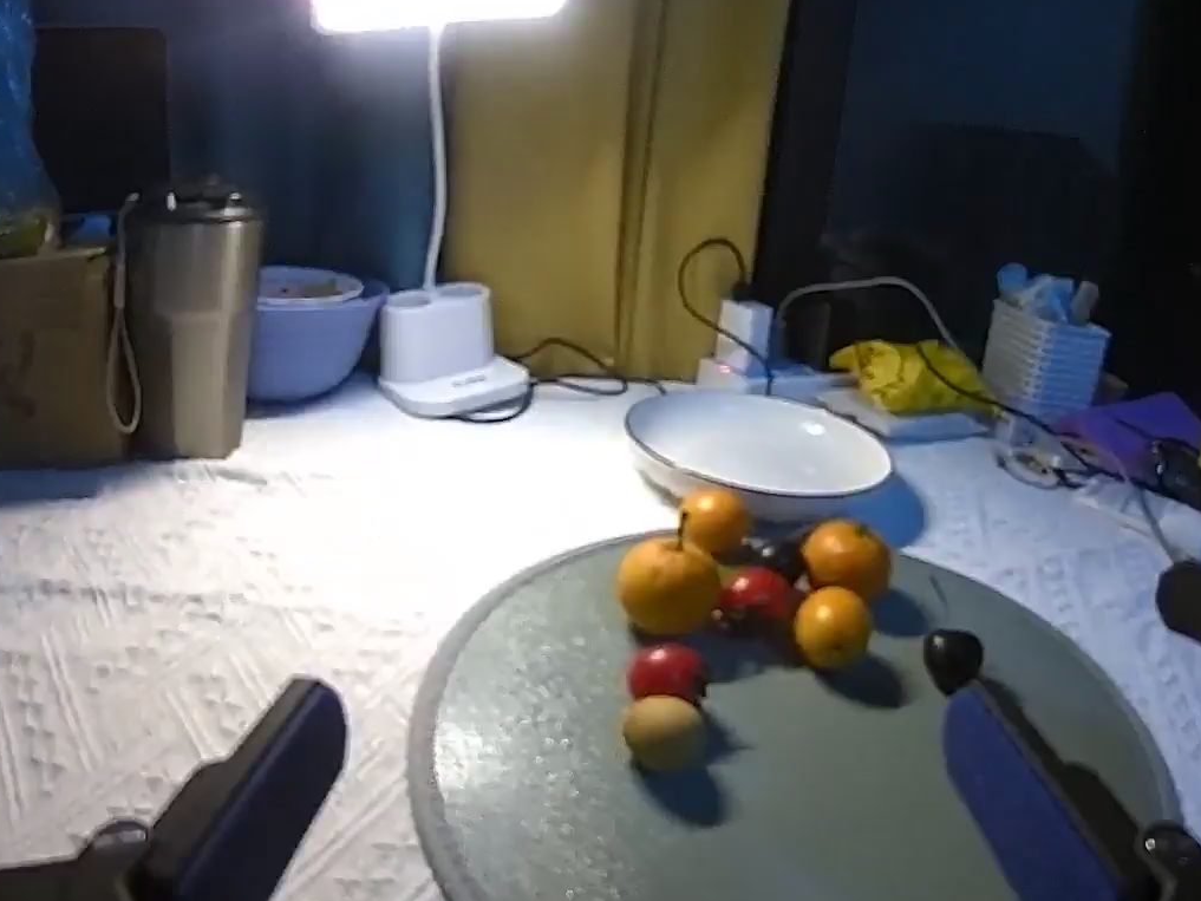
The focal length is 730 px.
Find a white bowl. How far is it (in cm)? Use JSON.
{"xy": [792, 462], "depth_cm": 49.7}
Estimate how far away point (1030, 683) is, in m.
0.29
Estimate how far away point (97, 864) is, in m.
0.06
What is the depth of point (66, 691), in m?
0.20
